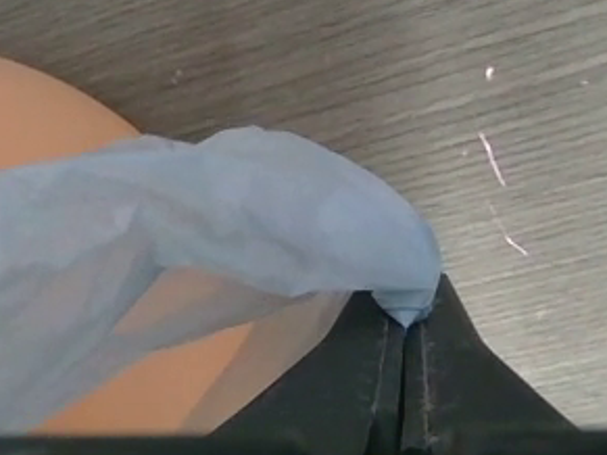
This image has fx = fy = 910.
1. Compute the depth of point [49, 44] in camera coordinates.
Looks like 11.2in.
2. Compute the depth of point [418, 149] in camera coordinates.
Looks like 10.3in.
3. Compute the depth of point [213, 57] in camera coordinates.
Looks like 10.7in.
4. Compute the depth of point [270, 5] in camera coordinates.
Looks like 10.3in.
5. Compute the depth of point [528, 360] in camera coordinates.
Looks like 10.6in.
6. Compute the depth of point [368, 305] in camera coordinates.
Looks like 4.9in.
